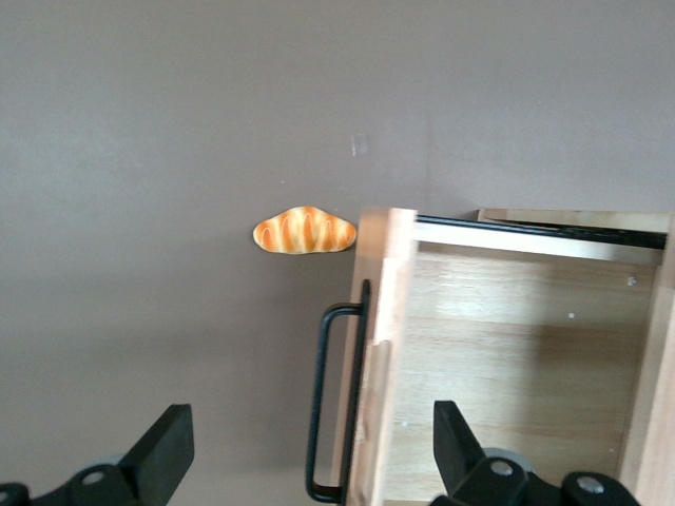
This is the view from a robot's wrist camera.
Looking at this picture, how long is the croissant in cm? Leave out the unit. 13.5
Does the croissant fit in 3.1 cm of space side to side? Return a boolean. False
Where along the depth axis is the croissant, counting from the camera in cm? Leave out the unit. 53.0
